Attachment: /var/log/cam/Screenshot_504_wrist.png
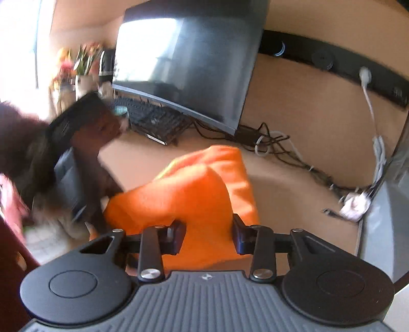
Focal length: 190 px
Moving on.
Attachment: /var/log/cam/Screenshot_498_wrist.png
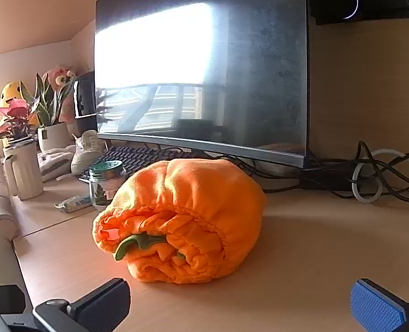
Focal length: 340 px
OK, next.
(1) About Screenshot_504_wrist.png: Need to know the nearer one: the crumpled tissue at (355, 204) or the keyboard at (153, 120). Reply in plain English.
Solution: Comparing the crumpled tissue at (355, 204) and the keyboard at (153, 120), the smaller distance from the camera belongs to the crumpled tissue.
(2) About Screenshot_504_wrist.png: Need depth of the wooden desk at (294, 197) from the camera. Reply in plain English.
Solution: Looking through the camera, the wooden desk at (294, 197) is about 0.423 metres away.
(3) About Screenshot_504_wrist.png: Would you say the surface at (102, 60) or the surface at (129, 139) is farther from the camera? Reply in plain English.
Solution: Between the surface at (102, 60) and the surface at (129, 139), the greater distance from the camera belongs to the surface at (102, 60).
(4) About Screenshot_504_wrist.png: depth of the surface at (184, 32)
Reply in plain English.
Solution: Seen from the camera, the surface at (184, 32) lies at a depth of 0.447 metres.
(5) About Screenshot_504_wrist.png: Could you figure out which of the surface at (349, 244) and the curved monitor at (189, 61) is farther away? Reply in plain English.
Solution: Measured from the camera, the farther of the surface at (349, 244) and the curved monitor at (189, 61) is the curved monitor at (189, 61).
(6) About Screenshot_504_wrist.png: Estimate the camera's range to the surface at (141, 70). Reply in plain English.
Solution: The surface at (141, 70) lies at roughly 0.633 metres from the camera.
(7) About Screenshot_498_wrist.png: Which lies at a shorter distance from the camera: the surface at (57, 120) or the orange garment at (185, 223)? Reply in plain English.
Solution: Of the surface at (57, 120) and the orange garment at (185, 223), nearest the camera position is the orange garment at (185, 223).
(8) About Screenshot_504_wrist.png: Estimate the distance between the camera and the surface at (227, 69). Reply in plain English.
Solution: From where the picture was taken, the surface at (227, 69) is about 0.400 metres away.
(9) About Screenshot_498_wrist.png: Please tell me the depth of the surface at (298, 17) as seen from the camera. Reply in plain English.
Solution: The z-distance from the camera to the surface at (298, 17) is 0.396 metres.
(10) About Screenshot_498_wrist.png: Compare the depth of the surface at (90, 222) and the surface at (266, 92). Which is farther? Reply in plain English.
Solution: Comparing how far the surface at (90, 222) and the surface at (266, 92) are from the camera, the farther is the surface at (90, 222).
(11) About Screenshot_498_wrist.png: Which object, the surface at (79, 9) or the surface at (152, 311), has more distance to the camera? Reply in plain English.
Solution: Seen from the camera, of the surface at (79, 9) and the surface at (152, 311) the further one is the surface at (79, 9).
